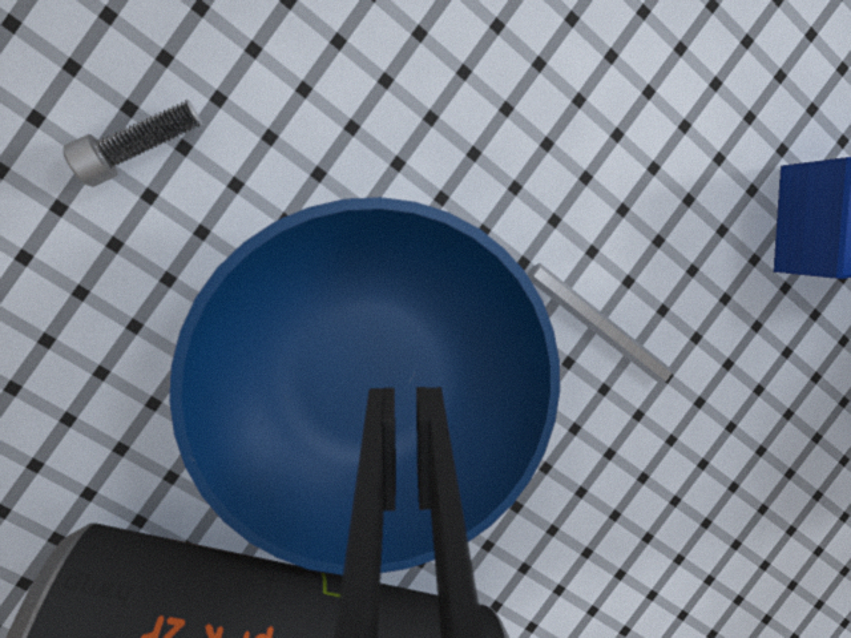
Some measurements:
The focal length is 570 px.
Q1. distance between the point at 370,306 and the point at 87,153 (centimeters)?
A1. 8.7 cm

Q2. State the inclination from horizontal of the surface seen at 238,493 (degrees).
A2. 62°

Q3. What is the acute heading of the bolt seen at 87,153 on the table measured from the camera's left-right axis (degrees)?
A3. 26°

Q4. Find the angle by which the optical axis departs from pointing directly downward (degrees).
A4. 14°

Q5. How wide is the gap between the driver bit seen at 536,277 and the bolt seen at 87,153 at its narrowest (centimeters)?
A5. 10.8 cm

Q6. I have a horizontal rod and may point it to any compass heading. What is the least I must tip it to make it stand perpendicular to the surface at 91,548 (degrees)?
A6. 8°

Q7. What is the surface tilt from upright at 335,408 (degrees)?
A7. 90°

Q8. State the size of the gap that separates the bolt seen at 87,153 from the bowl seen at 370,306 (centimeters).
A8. 4.0 cm

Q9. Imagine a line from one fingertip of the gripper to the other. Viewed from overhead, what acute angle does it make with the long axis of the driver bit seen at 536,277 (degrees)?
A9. 38°

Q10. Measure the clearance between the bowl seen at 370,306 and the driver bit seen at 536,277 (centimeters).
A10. 1.8 cm

